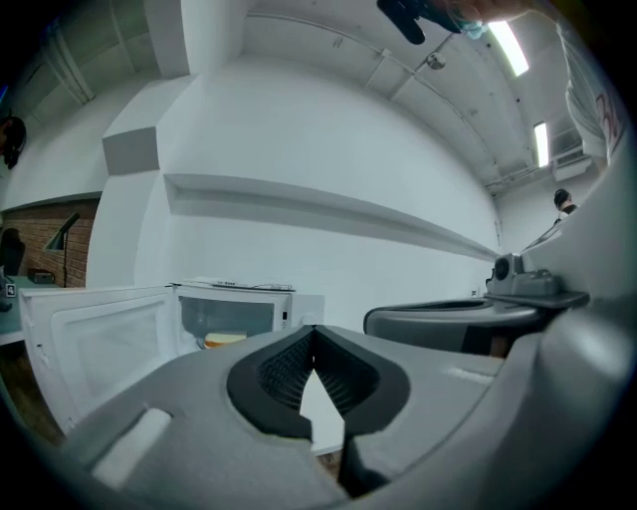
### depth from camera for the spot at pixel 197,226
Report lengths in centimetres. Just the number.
65.4

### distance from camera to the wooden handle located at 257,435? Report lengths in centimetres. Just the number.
can't see any wooden handle

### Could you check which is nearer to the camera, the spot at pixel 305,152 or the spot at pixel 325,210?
spot at pixel 305,152

